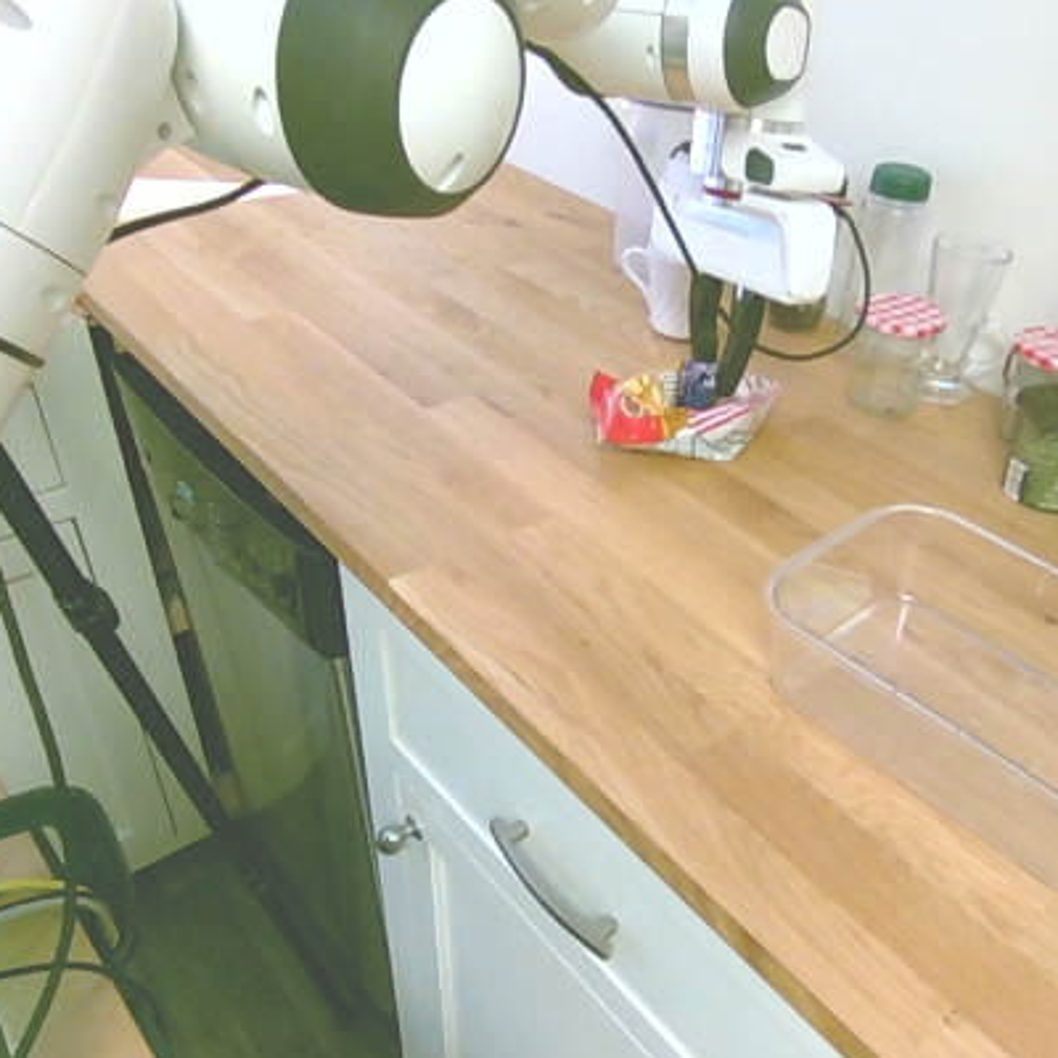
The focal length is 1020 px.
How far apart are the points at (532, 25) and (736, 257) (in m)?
0.347
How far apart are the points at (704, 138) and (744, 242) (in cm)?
8.1
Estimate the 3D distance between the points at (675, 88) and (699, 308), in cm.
21.0
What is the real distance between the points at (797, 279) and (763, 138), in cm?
10.7
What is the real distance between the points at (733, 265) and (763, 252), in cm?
3.8
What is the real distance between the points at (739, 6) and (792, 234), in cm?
15.7
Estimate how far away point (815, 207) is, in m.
0.763
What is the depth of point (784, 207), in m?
0.750
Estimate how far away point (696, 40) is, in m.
0.661
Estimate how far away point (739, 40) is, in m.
0.656
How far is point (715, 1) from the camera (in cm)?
65.0
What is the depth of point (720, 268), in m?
0.834
